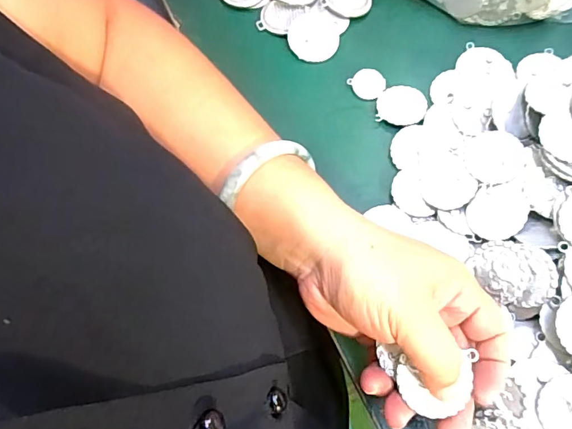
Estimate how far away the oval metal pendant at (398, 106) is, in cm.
34.0
